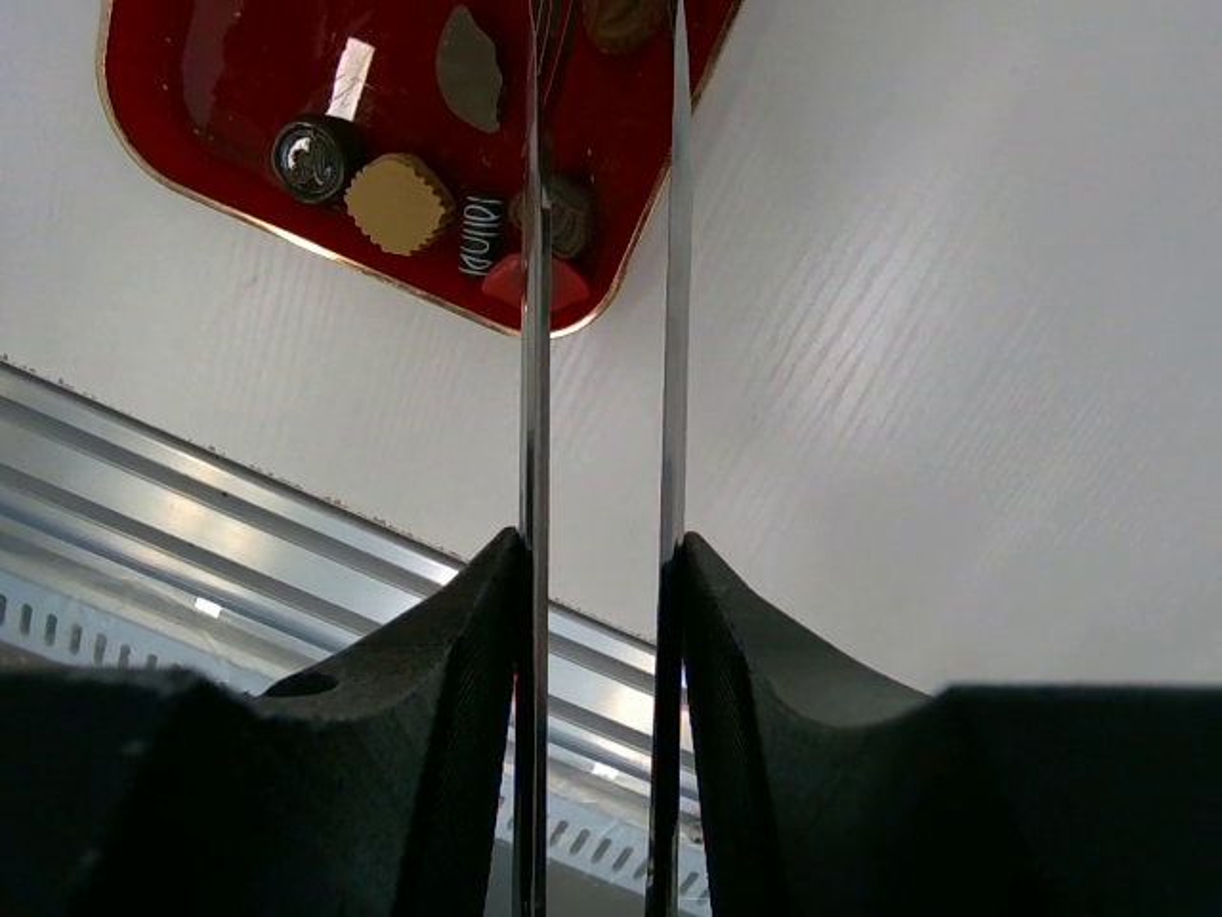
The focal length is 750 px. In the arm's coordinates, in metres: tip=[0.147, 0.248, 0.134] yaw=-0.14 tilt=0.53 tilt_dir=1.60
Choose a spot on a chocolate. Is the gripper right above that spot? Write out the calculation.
Chocolate: pixel (468, 75)
Where the gripper would land: (639, 392)
Offset right in the image ≈ -0.050 m
Offset up in the image ≈ 0.097 m
Image right, in the arm's axes = (cos(yaw), sin(yaw)) = (cos(-0.14), sin(-0.14)) = (0.990, -0.140)
Image up, in the arm's axes = (-sin(yaw), cos(yaw)) = (0.140, 0.990)
Move = offset right × image right + offset up × image up = -0.050 × (0.990, -0.140) + 0.097 × (0.140, 0.990) = (-0.036, 0.103) m
New position = tip + move = (0.147, 0.248) + (-0.036, 0.103) = (0.111, 0.351) m
Length of the move = √((-0.036)² + 0.103²) = 0.109 m
Lined up (within 0.02 m)? 0.109 ≥ 0.02, so no
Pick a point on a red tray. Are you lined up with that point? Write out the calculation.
Red tray: pixel (201, 81)
Where the gripper would land: (639, 392)
Offset right in the image ≈ -0.139 m
Offset up in the image ≈ 0.098 m
Image right, in the arm's axes = (cos(yaw), sin(yaw)) = (cos(-0.14), sin(-0.14)) = (0.990, -0.140)
Image up, in the arm's axes = (-sin(yaw), cos(yaw)) = (0.140, 0.990)
Move = offset right × image right + offset up × image up = -0.139 × (0.990, -0.140) + 0.098 × (0.140, 0.990) = (-0.124, 0.116) m
New position = tip + move = (0.147, 0.248) + (-0.124, 0.116) = (0.023, 0.364) m
Length of the move = √((-0.124)² + 0.116²) = 0.170 m
Lined up (within 0.02 m)? 0.170 ≥ 0.02, so no
